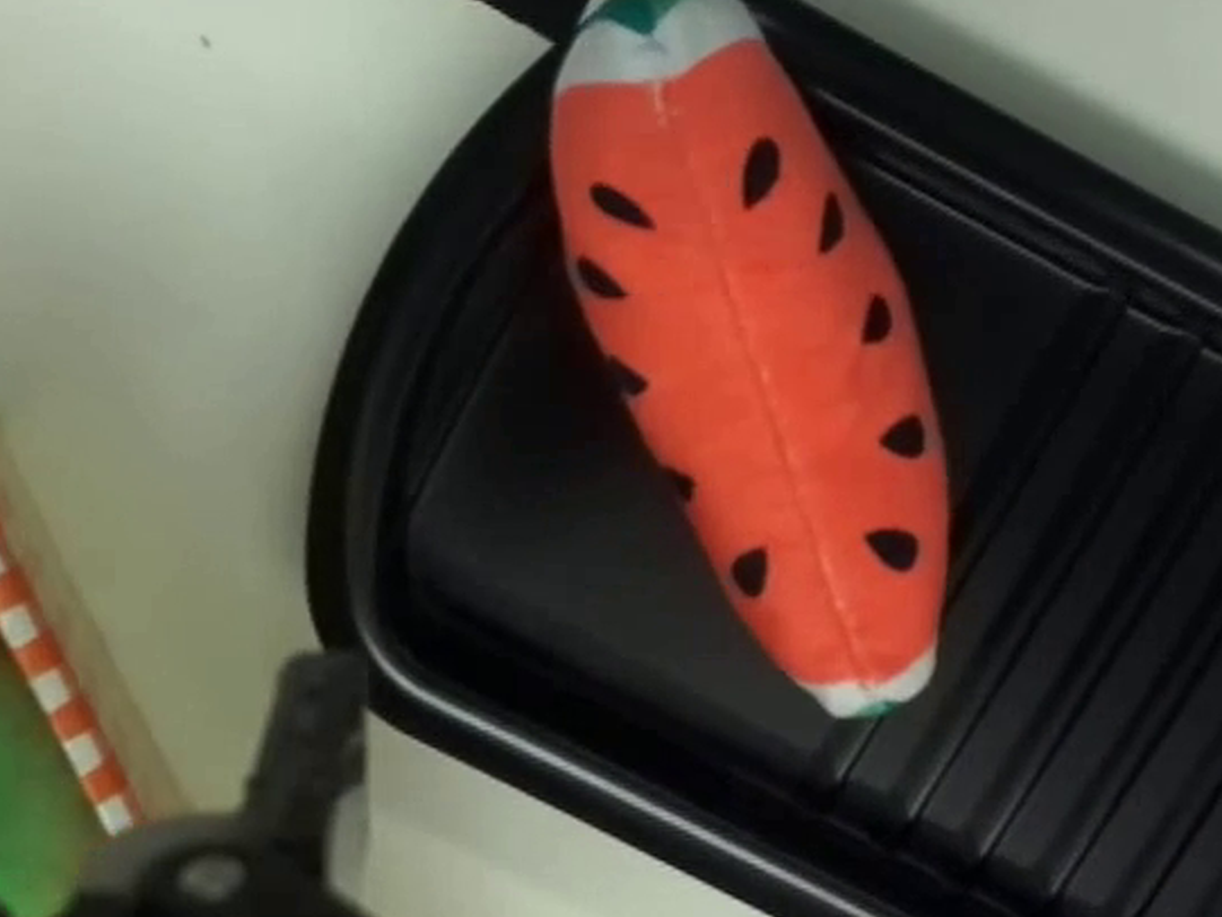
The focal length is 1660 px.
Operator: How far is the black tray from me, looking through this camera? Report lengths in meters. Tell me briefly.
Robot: 0.332 m, roughly.
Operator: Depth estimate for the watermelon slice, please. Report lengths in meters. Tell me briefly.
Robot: Estimated at 0.279 m.
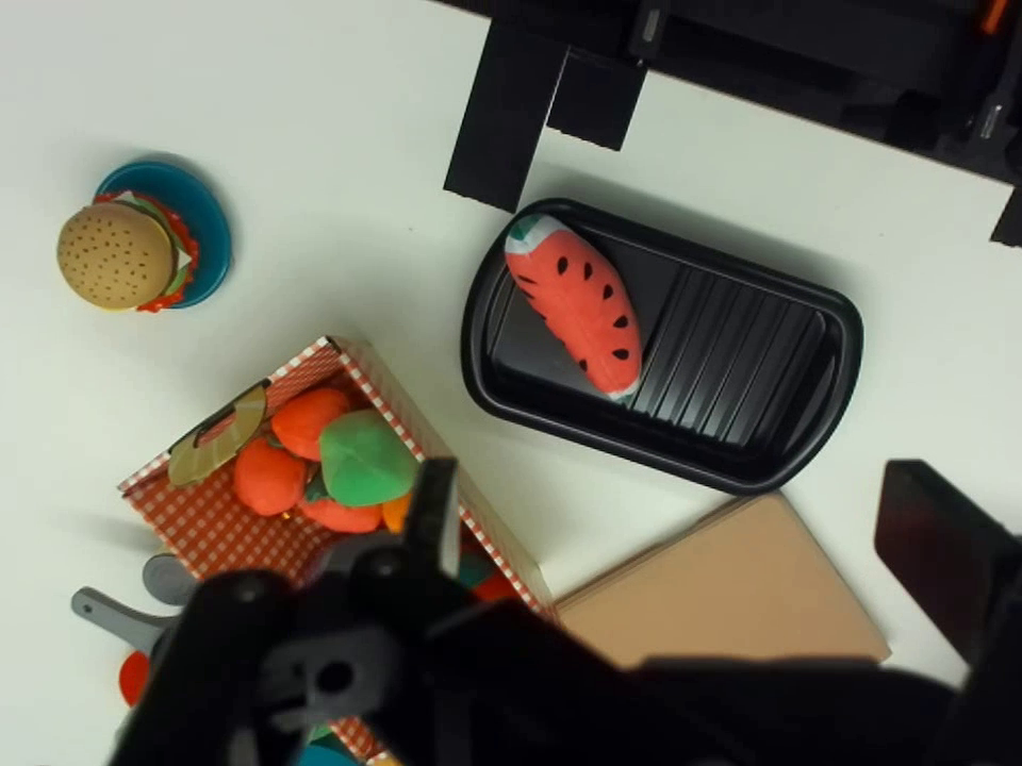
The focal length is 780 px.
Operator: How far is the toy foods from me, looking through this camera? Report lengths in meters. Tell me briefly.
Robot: 0.483 m, roughly.
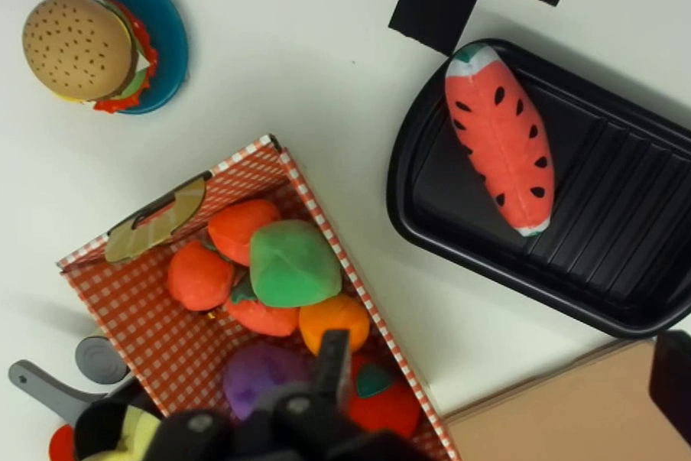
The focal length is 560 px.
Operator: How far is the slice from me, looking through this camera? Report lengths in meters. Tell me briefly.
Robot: 0.365 m, roughly.
